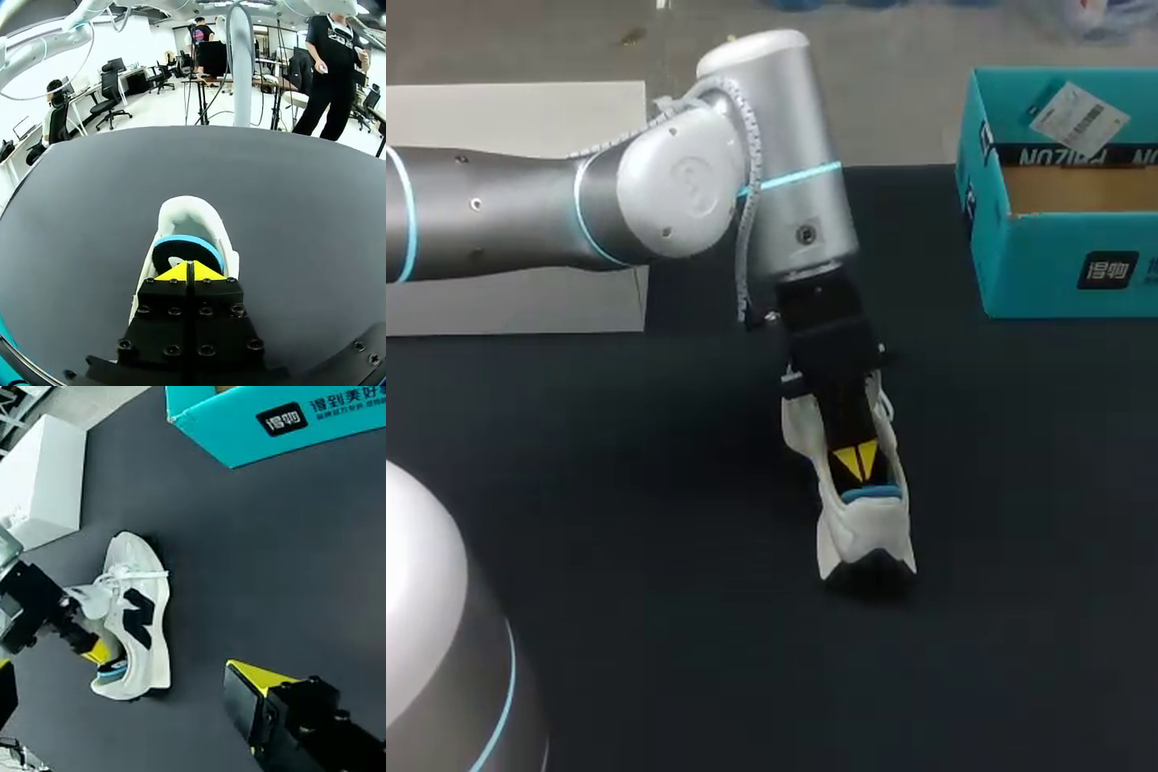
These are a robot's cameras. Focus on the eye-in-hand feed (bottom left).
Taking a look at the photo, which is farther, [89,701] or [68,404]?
[68,404]

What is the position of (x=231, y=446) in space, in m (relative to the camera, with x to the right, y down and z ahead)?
(0.061, -0.182, 0.378)

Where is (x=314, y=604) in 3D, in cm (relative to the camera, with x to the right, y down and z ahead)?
(16.0, 3.4, 35.8)

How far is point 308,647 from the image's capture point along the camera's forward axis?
1.164 feet

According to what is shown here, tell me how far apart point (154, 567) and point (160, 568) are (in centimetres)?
1.0

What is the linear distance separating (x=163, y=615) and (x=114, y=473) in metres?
0.348

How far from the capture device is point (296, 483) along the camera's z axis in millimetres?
384

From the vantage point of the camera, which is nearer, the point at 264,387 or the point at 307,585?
the point at 264,387

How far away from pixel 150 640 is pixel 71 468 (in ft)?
1.611

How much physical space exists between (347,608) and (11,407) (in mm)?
4957

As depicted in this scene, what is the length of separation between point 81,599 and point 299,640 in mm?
304

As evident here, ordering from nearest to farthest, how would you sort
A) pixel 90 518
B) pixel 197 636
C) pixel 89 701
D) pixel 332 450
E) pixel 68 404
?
pixel 332 450 → pixel 197 636 → pixel 89 701 → pixel 90 518 → pixel 68 404

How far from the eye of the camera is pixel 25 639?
310mm

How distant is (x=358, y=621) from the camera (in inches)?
12.65

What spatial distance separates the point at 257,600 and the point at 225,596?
0.052 meters

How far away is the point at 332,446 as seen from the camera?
0.352 metres

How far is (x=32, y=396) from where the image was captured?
2875 mm

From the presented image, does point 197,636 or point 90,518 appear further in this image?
point 90,518

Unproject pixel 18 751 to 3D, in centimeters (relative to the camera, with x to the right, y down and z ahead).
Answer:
(-117.5, 132.4, 158.8)

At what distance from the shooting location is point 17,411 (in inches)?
124.83

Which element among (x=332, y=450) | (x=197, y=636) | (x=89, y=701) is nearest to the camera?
(x=332, y=450)

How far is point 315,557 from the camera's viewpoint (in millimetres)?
363

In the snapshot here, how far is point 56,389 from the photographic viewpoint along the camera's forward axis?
280.3 cm
